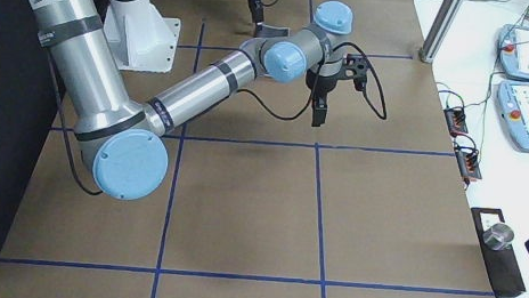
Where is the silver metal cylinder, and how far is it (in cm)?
(499, 235), 109.4 cm
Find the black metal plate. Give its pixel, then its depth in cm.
(505, 275), 105.5 cm
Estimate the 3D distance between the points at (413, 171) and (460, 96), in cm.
47.8
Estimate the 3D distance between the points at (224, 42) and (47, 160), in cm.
71.0
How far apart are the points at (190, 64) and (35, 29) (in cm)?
49.1
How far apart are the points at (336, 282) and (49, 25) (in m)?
0.813
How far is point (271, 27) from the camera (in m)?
1.514
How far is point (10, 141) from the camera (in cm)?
122.9
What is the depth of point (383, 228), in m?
1.086
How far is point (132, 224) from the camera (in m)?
1.092
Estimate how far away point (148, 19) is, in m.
1.361
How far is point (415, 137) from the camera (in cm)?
125.9
